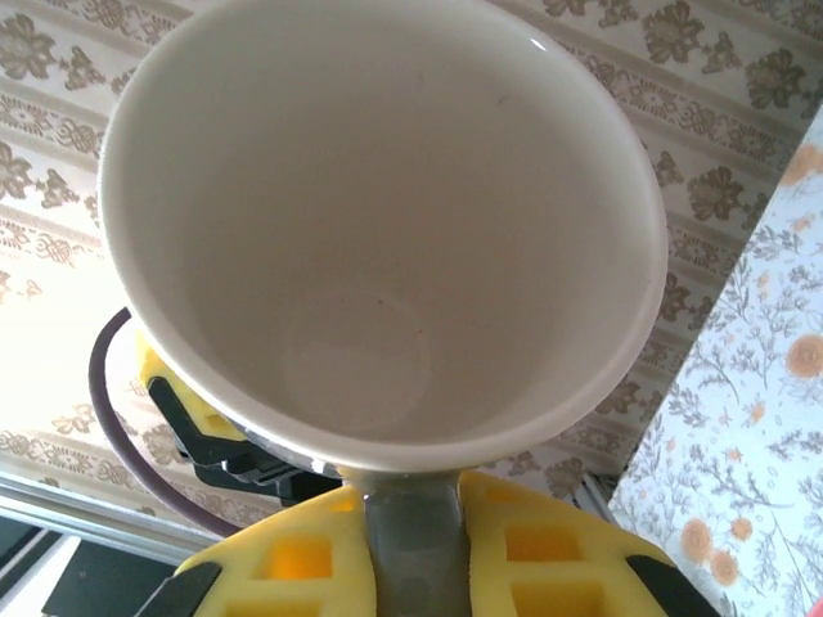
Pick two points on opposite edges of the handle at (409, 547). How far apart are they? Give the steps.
Real span ~ 1.4 cm
Edges: (372, 553), (468, 539)
Span in the image = sqrt((468 - 372)**2 + (553 - 539)**2) = 97 px
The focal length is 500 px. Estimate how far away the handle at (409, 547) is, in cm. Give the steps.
Depth = focal length * real span / span in the image = 500 * 1.4 / 97 = 7.2 cm
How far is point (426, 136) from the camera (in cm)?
10.4
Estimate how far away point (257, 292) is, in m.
0.104
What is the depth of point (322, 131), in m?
0.099
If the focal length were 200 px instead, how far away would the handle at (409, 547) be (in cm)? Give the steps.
Depth = focal length * real span / span in the image = 200 * 1.4 / 97 = 2.9 cm
